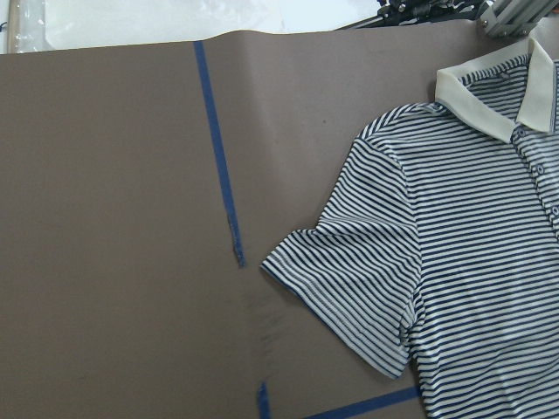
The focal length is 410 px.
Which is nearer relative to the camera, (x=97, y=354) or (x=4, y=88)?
(x=97, y=354)

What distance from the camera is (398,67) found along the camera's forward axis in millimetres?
488

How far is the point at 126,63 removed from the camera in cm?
42.6

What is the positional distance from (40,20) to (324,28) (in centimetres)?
39.0

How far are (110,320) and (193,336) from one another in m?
0.073

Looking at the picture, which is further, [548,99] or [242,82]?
[548,99]

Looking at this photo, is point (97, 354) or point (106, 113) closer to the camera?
point (97, 354)

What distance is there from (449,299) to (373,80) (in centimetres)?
25.9

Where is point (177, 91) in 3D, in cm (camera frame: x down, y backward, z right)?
(-12.7, -42.7, -10.7)

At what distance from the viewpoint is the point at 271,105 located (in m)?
0.442

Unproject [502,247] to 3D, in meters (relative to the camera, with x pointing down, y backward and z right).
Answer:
(0.038, -0.439, 0.241)

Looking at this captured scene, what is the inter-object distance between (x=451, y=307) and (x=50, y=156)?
418mm

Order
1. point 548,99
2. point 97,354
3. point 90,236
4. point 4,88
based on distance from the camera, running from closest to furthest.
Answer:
1. point 97,354
2. point 90,236
3. point 4,88
4. point 548,99

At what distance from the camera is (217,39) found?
0.453 m

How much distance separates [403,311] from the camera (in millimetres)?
392

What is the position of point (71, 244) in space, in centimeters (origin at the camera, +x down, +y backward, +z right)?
(3.0, -36.5, -18.8)

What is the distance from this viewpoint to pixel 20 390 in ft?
1.069

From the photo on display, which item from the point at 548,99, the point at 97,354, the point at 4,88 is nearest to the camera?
the point at 97,354

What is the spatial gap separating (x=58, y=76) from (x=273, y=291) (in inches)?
11.98

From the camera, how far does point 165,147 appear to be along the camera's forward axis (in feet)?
1.335

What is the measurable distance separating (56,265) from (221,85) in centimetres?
24.1

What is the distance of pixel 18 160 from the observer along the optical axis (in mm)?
378

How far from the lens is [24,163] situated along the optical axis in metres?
0.378
